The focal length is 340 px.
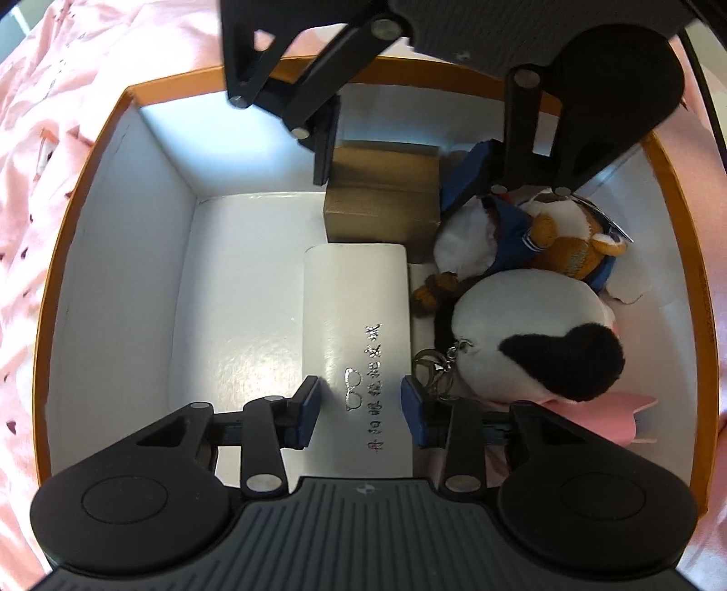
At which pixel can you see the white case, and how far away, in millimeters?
(358, 327), 145 millimeters

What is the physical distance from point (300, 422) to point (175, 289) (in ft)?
0.413

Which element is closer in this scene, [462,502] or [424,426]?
[462,502]

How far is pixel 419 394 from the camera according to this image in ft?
0.372

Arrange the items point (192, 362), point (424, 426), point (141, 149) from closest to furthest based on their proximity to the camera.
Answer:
point (424, 426), point (141, 149), point (192, 362)

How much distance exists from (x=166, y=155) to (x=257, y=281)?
94 mm

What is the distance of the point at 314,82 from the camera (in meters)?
0.090

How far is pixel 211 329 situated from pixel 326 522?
0.484 feet

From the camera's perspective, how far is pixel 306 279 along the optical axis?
0.505ft

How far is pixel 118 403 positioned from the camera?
0.125 meters

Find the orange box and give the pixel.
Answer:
(64, 272)

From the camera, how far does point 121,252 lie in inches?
5.02

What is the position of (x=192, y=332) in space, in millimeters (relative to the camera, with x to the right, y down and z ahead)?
(-97, 16, 172)

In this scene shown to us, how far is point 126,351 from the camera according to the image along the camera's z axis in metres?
0.134

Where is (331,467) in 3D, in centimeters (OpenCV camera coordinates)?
(-1.5, 6.9, 13.1)

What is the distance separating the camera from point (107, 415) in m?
0.116

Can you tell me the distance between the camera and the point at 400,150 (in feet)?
0.512

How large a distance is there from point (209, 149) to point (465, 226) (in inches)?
5.61

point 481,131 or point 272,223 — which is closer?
point 481,131
